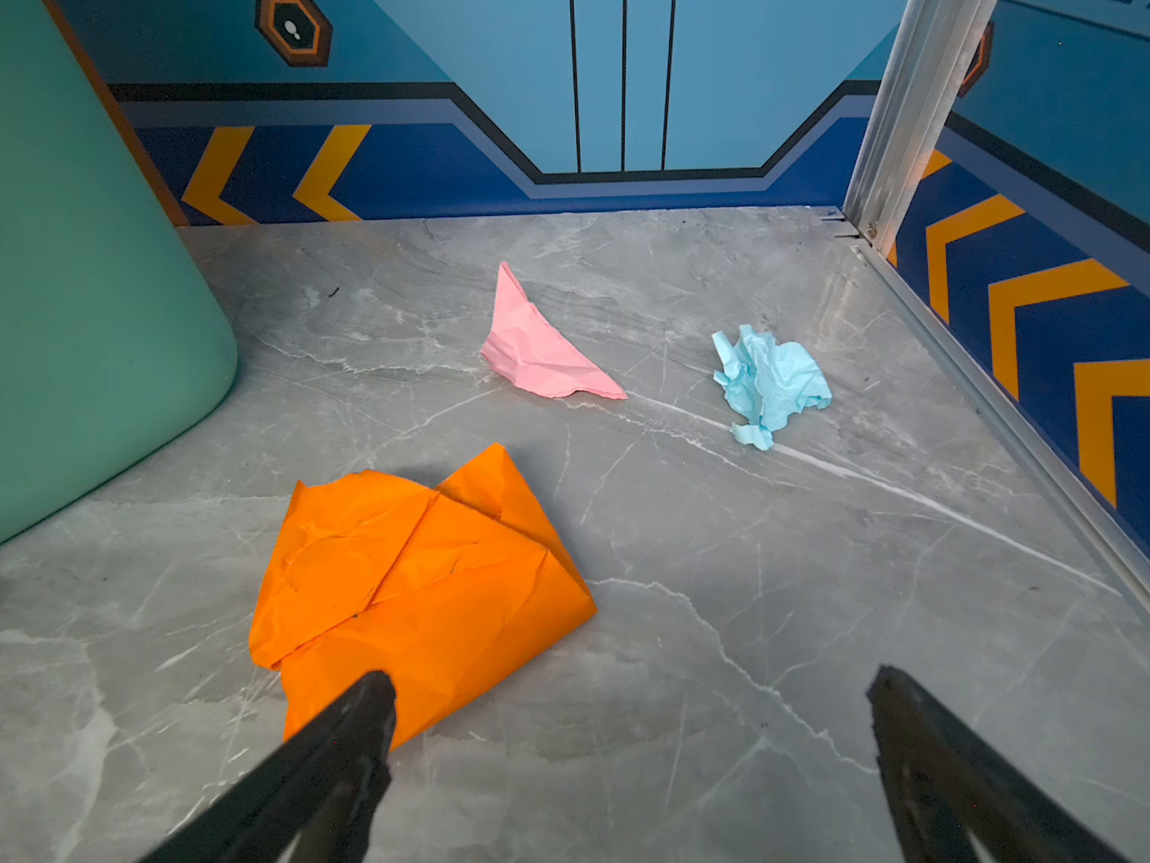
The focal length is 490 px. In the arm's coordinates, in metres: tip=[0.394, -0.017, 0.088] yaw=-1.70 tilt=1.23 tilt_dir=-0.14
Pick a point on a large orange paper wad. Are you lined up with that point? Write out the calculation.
Large orange paper wad: pixel (430, 585)
Going straight down, the gripper lands at: (620, 777)
Offset right in the image: about -0.066 m
Offset up in the image: about 0.048 m
Image right, in the arm's axes = (cos(yaw), sin(yaw)) = (cos(-1.70), sin(-1.70)) = (-0.129, -0.992)
Image up, in the arm's axes = (-sin(yaw), cos(yaw)) = (0.992, -0.129)
Move = offset right * image right + offset up * image up = -0.066 * (-0.129, -0.992) + 0.048 * (0.992, -0.129) = (0.056, 0.059) m
Goal = tip + move = (0.394, -0.017) + (0.056, 0.059) = (0.450, 0.042) m
Length of the move = sqrt(0.056^2 + 0.059^2) = 0.081 m
Lined up (within 0.02 m)? 0.081 >= 0.02, so no
